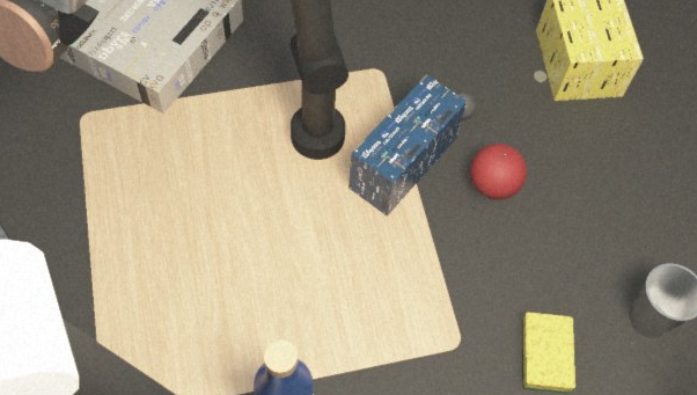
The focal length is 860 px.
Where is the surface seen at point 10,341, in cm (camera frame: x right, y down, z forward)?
(-14.1, 6.0, 36.4)

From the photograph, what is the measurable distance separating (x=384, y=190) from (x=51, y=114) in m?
0.473

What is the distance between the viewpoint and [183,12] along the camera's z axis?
1.192 meters

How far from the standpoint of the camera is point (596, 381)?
1026 mm

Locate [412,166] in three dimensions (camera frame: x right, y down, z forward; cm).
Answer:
(8.0, -3.9, 106.4)

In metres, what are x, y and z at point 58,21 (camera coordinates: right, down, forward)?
(-0.274, -0.166, 0.812)

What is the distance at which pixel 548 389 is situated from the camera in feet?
3.327

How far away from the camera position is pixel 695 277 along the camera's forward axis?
39.14 inches

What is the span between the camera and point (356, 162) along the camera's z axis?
1062 mm

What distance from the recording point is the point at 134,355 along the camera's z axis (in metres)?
1.018

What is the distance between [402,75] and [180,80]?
31.2 cm

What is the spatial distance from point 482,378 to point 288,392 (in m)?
0.288

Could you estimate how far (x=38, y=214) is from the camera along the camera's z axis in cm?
110.0

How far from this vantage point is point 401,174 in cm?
104.1

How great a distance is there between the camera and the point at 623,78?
1180 mm
